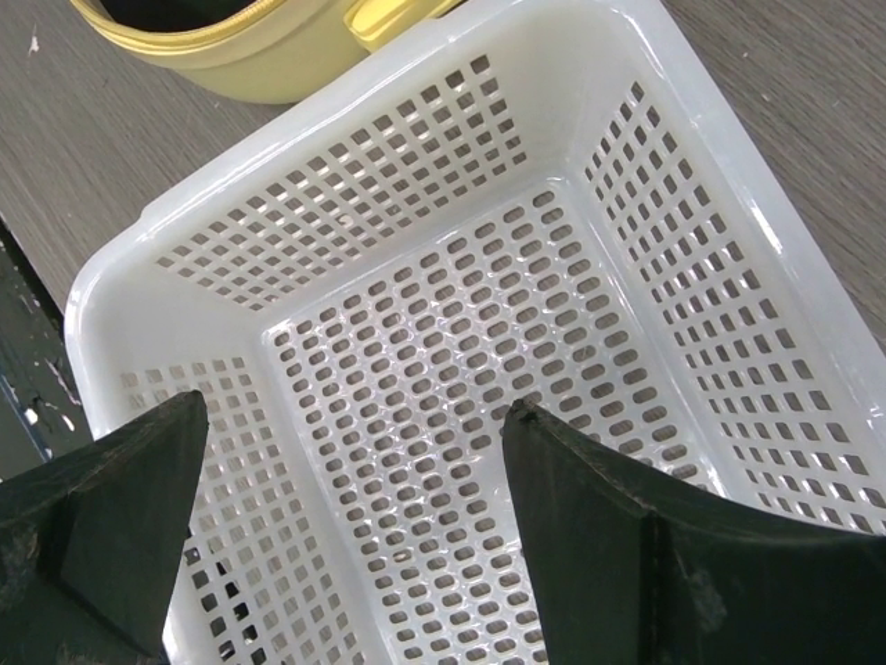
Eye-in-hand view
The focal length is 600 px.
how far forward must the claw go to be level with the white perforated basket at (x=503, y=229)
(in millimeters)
Still 154 mm.
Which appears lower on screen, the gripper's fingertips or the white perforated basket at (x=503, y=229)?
In the 2D image, the gripper's fingertips appear lower than the white perforated basket at (x=503, y=229).
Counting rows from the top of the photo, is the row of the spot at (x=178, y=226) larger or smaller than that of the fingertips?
The row number is smaller for the spot at (x=178, y=226).
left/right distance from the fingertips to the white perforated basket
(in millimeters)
From here, 74 mm to the right.
